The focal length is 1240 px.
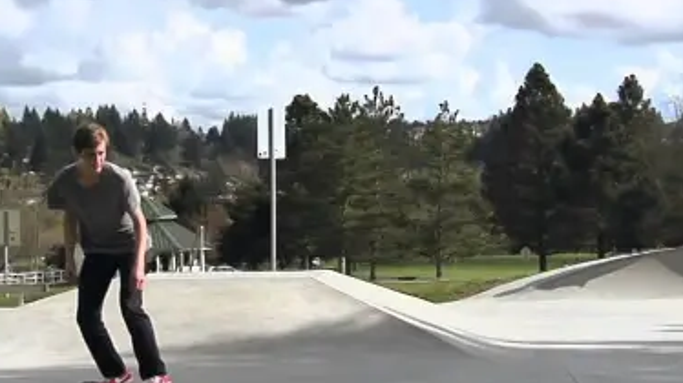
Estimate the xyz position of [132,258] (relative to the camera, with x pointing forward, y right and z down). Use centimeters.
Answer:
(723, -120, 38)

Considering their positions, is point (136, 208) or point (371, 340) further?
point (371, 340)

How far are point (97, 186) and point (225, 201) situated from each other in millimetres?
54272

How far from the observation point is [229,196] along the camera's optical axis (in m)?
63.8

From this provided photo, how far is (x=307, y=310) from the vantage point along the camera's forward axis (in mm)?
11469

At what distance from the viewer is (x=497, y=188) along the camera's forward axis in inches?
2513

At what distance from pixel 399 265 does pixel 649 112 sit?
49.7ft

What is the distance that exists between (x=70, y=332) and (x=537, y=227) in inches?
1973

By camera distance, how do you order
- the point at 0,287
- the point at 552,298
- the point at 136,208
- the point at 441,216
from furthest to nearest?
1. the point at 441,216
2. the point at 0,287
3. the point at 552,298
4. the point at 136,208

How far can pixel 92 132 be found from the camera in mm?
7204

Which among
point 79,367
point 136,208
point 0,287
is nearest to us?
point 136,208

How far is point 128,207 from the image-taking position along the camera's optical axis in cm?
723

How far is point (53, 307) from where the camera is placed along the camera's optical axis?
11373 millimetres

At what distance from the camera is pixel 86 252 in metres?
7.35

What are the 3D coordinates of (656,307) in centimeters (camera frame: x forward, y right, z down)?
(1627, 417, 154)

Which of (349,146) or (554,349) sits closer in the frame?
(554,349)

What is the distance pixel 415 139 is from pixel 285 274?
46.7m

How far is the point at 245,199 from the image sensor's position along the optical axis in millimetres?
58665

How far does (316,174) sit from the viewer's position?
176 feet

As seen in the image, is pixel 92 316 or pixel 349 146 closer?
pixel 92 316

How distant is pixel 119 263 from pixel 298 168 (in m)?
46.2

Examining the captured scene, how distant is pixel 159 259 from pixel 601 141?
23.7 m

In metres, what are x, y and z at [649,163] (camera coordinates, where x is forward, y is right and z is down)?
(55.24, 13.83, -1.28)
